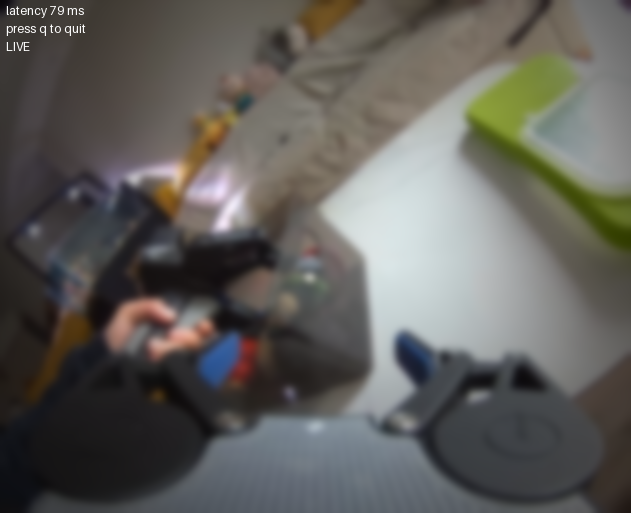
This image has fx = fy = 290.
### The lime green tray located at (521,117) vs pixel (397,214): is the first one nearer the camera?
yes

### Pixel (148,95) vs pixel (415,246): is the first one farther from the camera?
yes

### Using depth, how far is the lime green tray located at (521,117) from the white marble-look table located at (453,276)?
227mm

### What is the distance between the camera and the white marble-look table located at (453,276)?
280mm

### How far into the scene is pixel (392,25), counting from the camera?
1070mm

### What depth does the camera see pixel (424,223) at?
360mm

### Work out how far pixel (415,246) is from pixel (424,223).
35mm

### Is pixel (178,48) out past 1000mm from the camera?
yes

